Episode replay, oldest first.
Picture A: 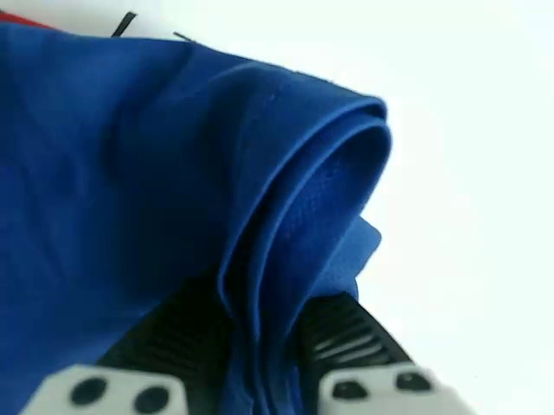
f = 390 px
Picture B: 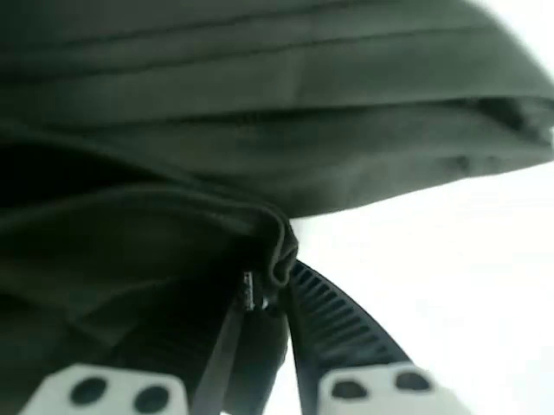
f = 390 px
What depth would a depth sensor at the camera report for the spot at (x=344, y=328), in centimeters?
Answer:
about 9.5 centimetres
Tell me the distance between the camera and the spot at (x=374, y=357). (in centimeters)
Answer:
about 8.5 centimetres
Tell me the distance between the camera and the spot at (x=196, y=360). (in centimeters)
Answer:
about 8.4 centimetres
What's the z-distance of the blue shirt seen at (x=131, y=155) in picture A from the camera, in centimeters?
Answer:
about 14.3 centimetres
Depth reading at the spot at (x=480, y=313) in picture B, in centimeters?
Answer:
about 13.2 centimetres
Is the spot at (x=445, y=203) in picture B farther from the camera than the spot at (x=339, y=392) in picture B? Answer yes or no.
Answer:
yes
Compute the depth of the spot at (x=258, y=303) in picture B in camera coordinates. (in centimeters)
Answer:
about 12.4 centimetres
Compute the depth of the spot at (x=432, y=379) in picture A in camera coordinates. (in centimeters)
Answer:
about 7.6 centimetres
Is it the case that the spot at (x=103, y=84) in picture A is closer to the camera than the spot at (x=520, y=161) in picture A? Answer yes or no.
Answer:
yes
